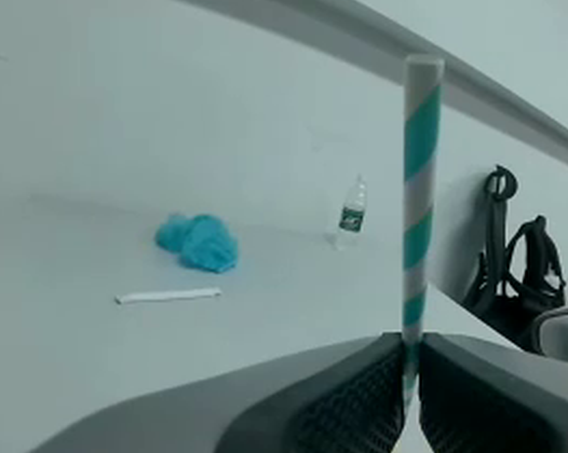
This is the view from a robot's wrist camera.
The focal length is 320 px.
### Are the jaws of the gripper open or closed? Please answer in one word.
Closed

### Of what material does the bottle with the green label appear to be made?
Clear plastic

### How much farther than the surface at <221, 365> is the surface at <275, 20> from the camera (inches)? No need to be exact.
around 18 inches

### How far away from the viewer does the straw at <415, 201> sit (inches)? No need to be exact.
around 3 inches

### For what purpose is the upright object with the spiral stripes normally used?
It is normally used for sipping a drink.

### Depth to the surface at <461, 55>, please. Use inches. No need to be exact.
around 37 inches

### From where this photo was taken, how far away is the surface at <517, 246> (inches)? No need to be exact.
around 50 inches

